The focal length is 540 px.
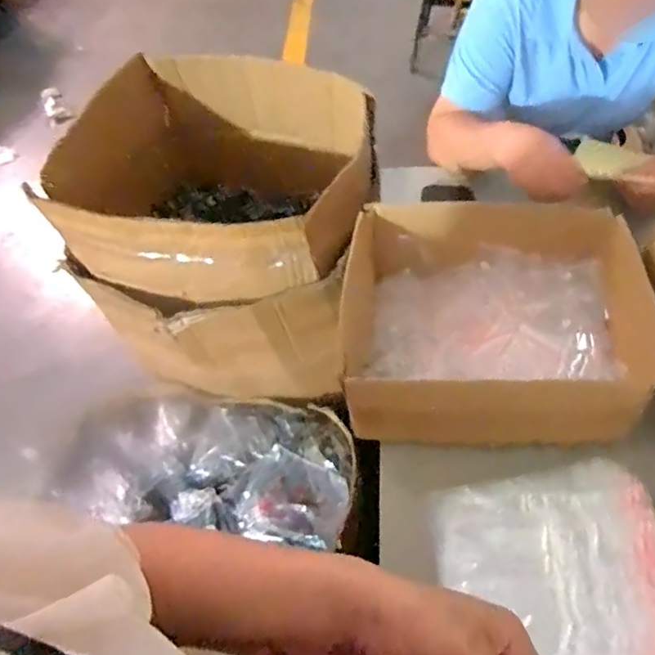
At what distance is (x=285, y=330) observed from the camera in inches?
38.50

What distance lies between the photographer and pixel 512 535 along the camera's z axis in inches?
21.10

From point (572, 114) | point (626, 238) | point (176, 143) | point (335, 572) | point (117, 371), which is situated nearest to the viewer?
point (335, 572)

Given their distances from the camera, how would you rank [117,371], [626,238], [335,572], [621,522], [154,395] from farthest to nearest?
[117,371], [154,395], [626,238], [621,522], [335,572]

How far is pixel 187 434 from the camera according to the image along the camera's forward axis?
114.1 centimetres

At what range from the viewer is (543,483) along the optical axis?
54.7 centimetres

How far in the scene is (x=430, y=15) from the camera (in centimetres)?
234.3

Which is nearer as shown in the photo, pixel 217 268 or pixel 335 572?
pixel 335 572

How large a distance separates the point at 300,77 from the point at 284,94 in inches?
1.88

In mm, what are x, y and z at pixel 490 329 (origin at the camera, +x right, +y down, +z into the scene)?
(217, 2, 680)

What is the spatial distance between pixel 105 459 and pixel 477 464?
81.5 centimetres

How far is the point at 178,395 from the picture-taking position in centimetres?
121.8

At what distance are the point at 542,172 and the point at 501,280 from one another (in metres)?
0.160

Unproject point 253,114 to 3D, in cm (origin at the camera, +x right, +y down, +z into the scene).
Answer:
(-13.0, -40.5, 106.4)

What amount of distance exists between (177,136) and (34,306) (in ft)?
3.571

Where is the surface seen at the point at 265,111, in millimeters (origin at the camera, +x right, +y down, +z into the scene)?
(-108, -409, 1055)

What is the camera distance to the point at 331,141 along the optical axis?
1089 mm

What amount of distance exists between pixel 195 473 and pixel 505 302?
0.740 meters

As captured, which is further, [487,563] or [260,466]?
[260,466]

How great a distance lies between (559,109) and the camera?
0.866 m

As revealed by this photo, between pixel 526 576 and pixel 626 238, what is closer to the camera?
pixel 526 576

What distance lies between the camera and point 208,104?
3.422 ft

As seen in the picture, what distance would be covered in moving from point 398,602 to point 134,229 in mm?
653
